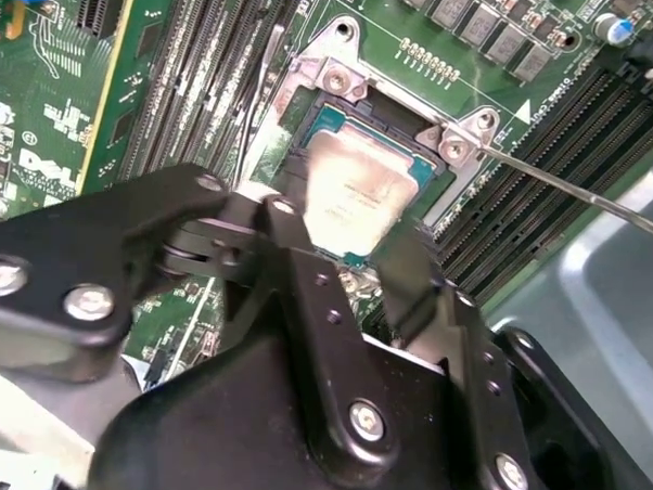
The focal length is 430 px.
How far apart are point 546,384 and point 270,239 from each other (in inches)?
2.87

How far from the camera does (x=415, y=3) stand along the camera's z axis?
0.123m

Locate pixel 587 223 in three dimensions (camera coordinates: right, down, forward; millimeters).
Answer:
(103, -8, 170)

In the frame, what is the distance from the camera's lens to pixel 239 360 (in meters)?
0.069

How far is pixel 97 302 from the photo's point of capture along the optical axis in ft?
0.203

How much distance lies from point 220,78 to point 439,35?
7.0 cm

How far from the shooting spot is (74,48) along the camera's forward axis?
13.6 centimetres

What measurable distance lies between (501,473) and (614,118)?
131 millimetres

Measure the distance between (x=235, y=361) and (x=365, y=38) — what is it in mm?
107

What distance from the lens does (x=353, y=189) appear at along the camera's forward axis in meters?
0.154

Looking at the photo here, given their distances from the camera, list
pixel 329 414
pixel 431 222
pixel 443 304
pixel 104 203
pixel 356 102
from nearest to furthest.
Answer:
pixel 329 414 < pixel 104 203 < pixel 443 304 < pixel 356 102 < pixel 431 222

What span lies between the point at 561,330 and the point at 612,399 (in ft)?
0.105

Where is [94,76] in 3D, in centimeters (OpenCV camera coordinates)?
(-7.8, -5.7, 14.1)

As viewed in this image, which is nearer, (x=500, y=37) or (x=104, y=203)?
(x=104, y=203)

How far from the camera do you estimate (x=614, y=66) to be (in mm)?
125

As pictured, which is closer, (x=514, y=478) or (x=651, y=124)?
(x=514, y=478)

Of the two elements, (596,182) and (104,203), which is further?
(596,182)

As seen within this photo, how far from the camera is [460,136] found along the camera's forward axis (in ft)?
0.476

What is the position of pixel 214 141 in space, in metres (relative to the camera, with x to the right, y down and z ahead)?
(-0.040, -0.037, 0.151)

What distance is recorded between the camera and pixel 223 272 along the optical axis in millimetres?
105

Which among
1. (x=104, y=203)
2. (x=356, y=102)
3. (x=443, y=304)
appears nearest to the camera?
(x=104, y=203)

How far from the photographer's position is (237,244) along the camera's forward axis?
0.102 meters
